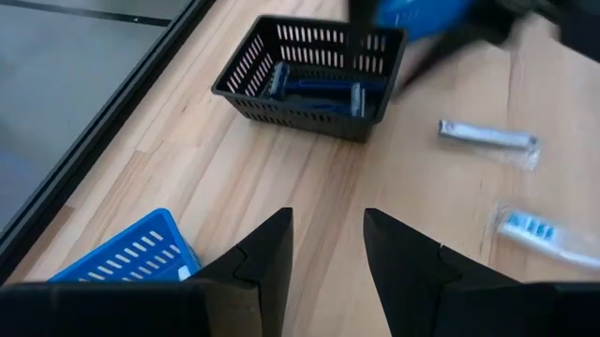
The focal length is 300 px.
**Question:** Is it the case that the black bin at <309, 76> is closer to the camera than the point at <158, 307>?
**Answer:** no

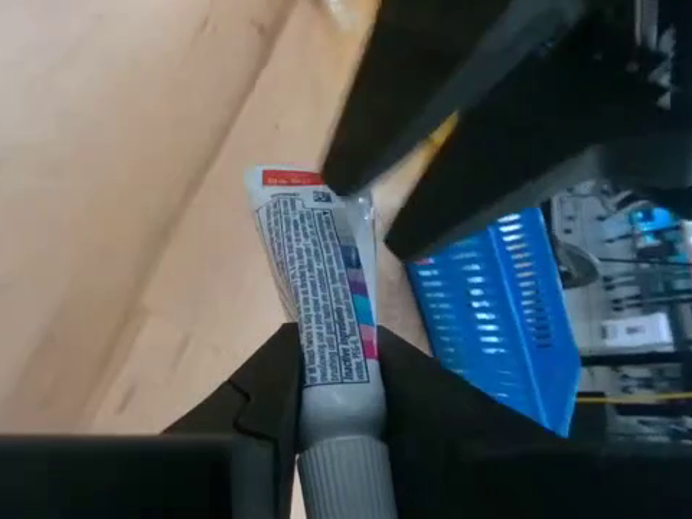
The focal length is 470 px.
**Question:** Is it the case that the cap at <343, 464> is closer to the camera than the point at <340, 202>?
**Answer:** yes

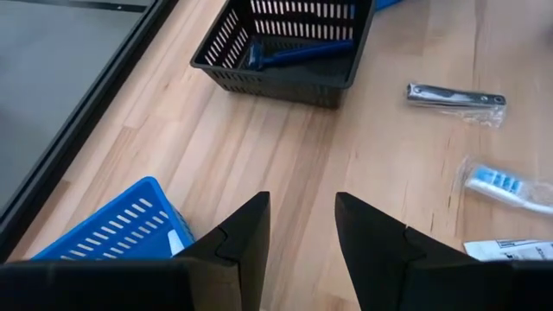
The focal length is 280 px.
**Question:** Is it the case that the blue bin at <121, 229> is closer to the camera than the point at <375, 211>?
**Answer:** no

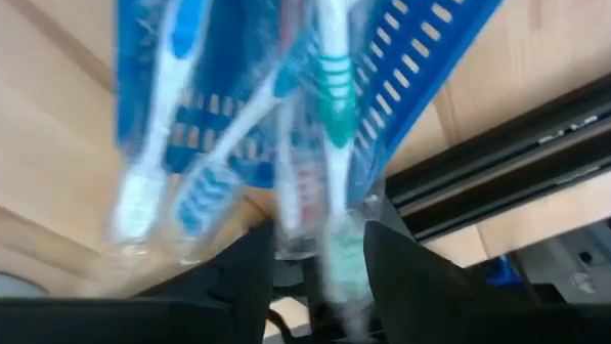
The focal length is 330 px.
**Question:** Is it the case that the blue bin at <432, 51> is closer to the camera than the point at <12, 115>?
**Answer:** yes

